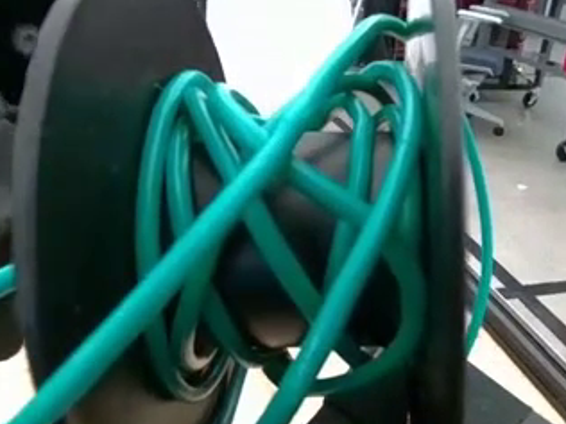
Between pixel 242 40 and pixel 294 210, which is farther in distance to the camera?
pixel 242 40

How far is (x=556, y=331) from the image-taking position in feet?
5.656

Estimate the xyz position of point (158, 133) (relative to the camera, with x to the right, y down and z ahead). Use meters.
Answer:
(-0.021, -0.014, 0.106)

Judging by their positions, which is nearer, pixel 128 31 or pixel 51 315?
pixel 51 315

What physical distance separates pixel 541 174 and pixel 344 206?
3.220 meters

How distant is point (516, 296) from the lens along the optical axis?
6.257ft

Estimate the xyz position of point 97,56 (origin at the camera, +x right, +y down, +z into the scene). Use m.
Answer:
(-0.028, -0.024, 0.096)

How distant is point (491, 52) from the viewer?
3.485 meters

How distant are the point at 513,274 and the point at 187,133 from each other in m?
2.127

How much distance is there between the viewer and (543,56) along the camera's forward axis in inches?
138.37

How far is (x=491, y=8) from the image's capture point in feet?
11.884

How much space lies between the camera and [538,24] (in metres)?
3.270

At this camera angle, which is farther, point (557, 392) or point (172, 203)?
point (557, 392)

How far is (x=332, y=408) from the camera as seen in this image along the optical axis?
0.070 metres

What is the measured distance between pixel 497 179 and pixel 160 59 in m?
2.979

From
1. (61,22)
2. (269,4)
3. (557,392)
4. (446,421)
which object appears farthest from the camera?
(269,4)

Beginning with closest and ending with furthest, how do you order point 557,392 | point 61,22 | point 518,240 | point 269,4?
point 61,22
point 557,392
point 269,4
point 518,240

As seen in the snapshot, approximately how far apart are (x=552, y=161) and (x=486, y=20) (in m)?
0.894

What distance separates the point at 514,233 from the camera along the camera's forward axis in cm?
233.9

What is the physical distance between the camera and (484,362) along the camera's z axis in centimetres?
41.0

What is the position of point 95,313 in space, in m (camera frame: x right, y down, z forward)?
(-0.028, 0.016, 0.091)

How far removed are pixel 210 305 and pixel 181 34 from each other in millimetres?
56
